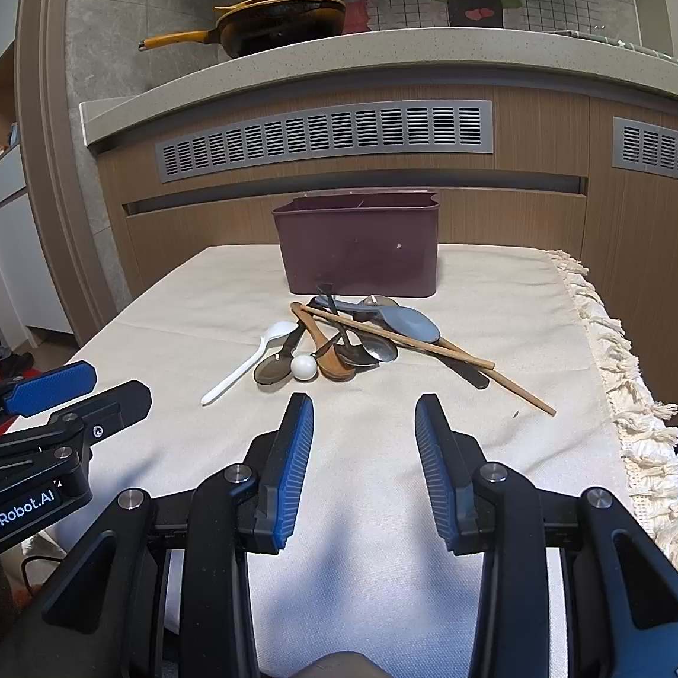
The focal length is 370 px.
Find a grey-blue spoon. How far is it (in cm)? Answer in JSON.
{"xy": [411, 323], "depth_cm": 32.8}
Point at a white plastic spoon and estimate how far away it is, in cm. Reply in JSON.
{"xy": [280, 328], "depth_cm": 35.9}
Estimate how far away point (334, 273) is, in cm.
41.3
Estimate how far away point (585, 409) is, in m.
0.226
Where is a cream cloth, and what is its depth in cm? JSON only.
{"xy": [365, 577], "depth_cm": 15.0}
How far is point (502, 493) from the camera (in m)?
0.068
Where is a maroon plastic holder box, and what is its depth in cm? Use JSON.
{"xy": [365, 243], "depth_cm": 38.5}
